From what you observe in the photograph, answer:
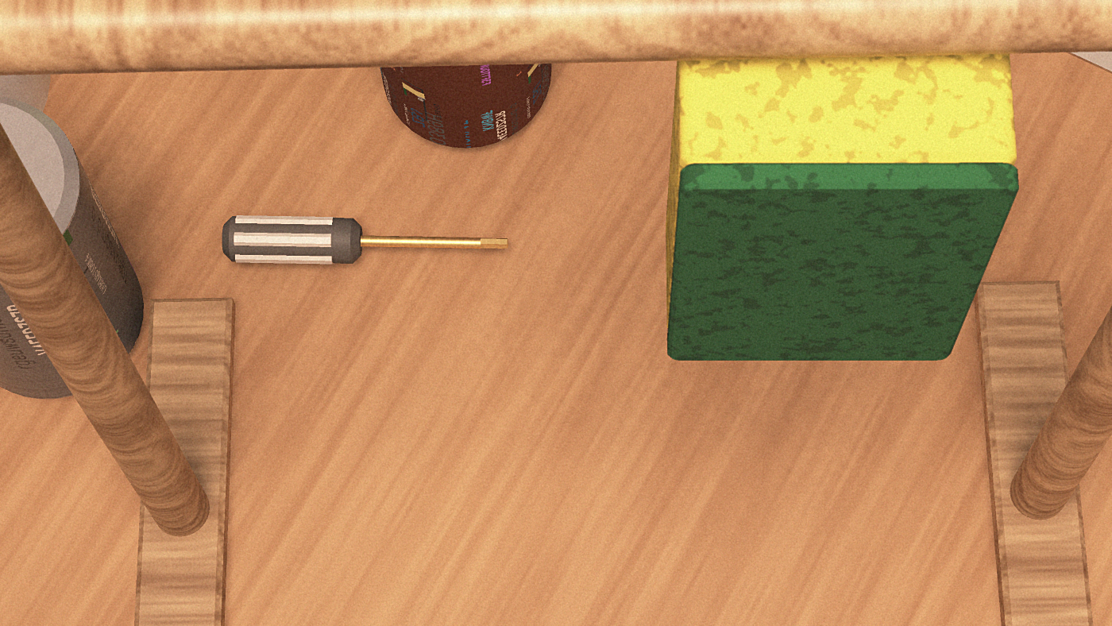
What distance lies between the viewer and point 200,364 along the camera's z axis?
84.6cm

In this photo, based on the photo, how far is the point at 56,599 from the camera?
82.8 centimetres

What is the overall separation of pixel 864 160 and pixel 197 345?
41.0cm

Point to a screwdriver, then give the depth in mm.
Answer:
(320, 240), 856 mm

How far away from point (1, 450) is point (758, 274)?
40.4cm

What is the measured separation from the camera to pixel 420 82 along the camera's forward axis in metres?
0.836

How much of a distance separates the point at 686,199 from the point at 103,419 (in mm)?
269

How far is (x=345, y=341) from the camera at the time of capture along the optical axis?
2.824 ft

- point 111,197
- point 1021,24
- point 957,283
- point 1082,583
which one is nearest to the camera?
point 1021,24

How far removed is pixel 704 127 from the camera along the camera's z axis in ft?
1.612

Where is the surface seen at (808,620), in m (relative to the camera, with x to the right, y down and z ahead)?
(0.088, 0.107, 0.821)

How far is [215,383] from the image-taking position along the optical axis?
84.3 cm

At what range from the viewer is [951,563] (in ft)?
2.715

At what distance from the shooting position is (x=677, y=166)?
51.0cm

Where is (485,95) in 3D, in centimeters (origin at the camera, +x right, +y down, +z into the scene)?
(-2.5, -7.8, 84.2)

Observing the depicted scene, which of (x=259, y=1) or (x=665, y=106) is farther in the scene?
(x=665, y=106)

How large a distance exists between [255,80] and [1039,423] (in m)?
0.320

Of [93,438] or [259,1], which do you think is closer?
[259,1]
